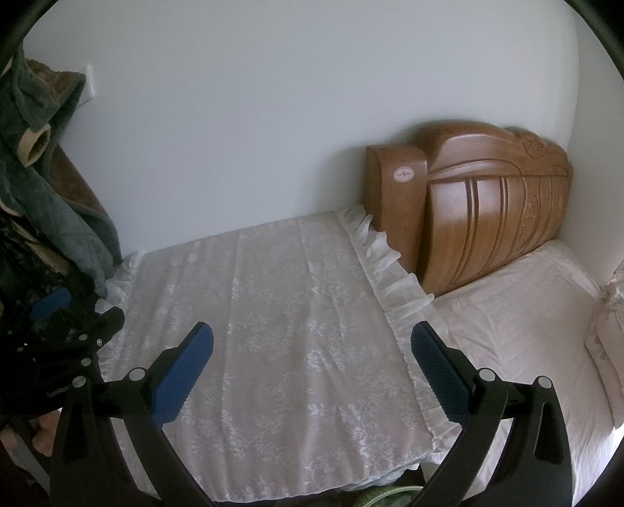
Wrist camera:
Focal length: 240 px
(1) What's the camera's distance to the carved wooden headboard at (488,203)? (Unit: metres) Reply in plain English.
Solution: Looks like 0.598 m.
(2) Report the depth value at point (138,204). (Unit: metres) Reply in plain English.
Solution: The depth is 0.510 m.
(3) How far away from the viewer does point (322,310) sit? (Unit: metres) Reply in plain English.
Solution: It's 0.403 m away.
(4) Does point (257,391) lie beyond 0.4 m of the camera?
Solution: No.
